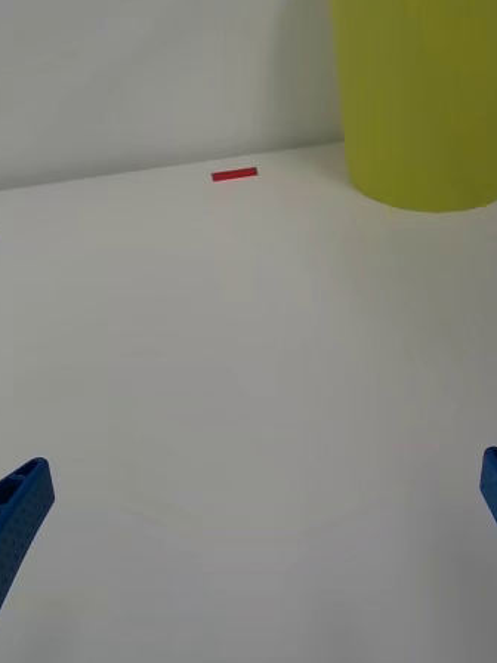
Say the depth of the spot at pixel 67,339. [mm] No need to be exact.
404
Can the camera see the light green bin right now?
yes
